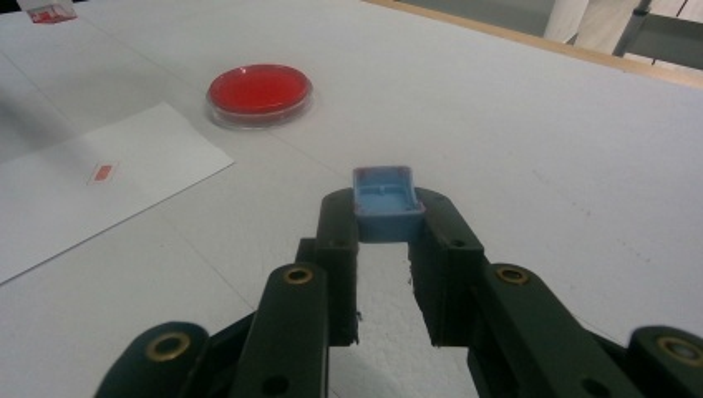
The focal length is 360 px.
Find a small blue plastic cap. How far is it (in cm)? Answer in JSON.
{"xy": [383, 201], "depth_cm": 9.7}
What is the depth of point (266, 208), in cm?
20.2
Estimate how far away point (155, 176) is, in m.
0.220
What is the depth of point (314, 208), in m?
0.203
